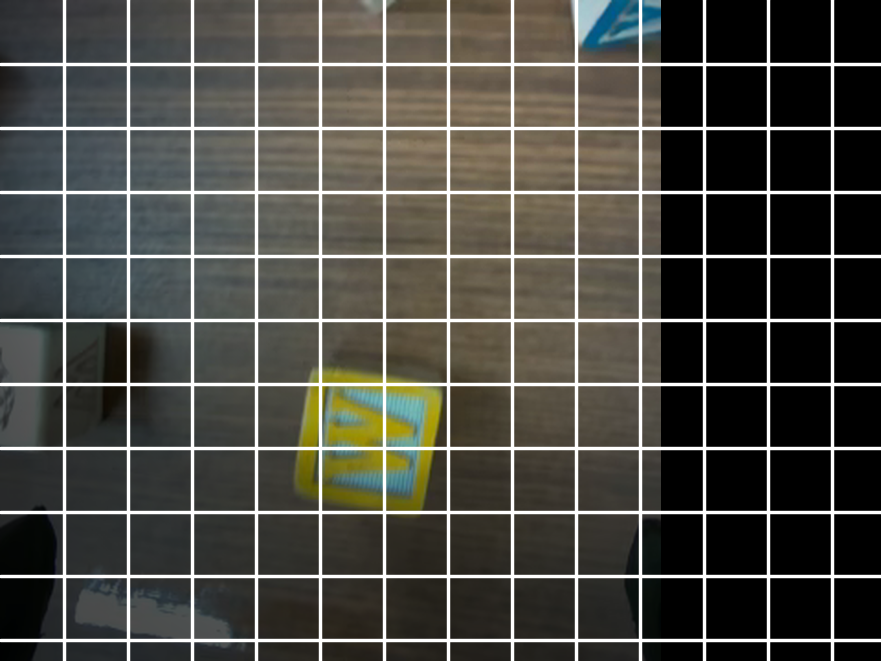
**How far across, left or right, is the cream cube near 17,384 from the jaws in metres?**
Left by 0.079 m.

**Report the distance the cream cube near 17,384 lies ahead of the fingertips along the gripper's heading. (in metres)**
Around 0.053 m.

